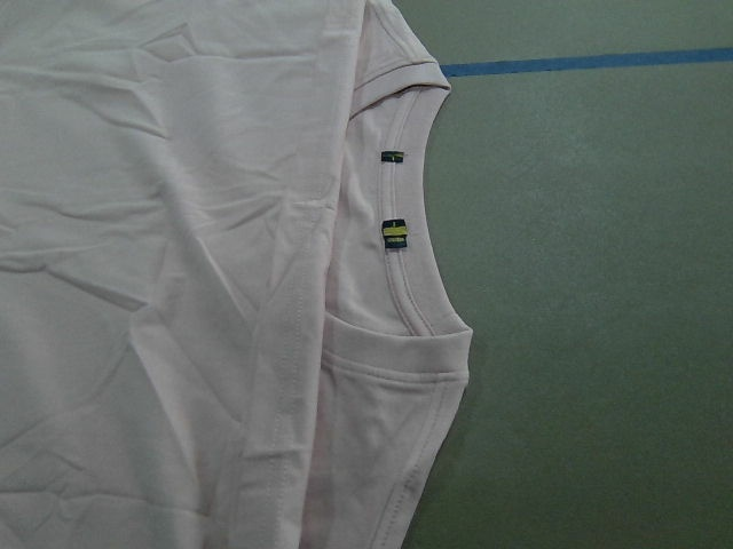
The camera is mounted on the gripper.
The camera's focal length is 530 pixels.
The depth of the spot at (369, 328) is 9.8 inches.
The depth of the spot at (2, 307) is 11.0 inches.
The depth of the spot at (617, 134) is 11.2 inches.
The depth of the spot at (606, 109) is 11.6 inches.
